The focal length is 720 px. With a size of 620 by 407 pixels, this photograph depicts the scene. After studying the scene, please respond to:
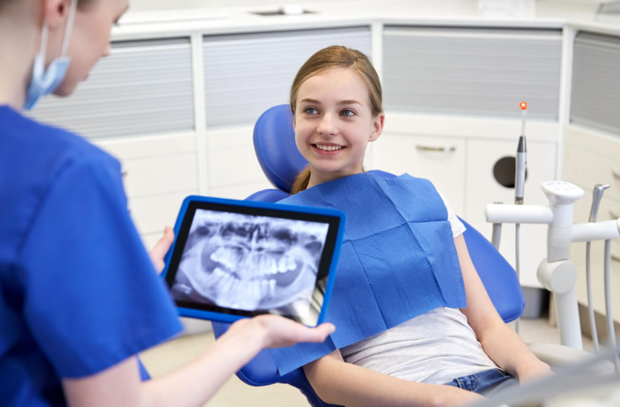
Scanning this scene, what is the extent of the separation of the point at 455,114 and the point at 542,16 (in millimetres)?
438

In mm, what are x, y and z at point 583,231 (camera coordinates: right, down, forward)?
(552, 57, 1458)

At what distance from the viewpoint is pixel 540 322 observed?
265 centimetres

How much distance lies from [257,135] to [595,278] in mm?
1399

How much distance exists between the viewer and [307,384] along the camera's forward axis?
1275 millimetres

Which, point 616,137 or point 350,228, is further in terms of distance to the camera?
point 616,137

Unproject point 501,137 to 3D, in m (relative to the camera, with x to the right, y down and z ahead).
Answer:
(0.66, -0.23, 2.50)

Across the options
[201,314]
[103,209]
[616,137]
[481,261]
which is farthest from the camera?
[616,137]

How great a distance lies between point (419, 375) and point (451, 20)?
162cm

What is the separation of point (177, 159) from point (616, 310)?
1.52 metres

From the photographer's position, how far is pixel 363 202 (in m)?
1.36

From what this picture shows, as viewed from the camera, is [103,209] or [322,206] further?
[322,206]

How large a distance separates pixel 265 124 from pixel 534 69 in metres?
1.24

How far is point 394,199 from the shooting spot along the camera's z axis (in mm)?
1381

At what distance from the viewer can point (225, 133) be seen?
97.2 inches

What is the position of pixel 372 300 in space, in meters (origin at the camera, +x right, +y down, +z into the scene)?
(0.11, 0.17, 1.26)

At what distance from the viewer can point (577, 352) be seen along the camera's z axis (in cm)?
131

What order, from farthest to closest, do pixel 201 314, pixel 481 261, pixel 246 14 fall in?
pixel 246 14 > pixel 481 261 > pixel 201 314

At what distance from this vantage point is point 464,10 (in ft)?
8.74

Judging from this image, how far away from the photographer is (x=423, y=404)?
1104 millimetres

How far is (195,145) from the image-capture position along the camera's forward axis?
2445 mm

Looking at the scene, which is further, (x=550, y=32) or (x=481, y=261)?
(x=550, y=32)

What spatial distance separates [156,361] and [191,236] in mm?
1549
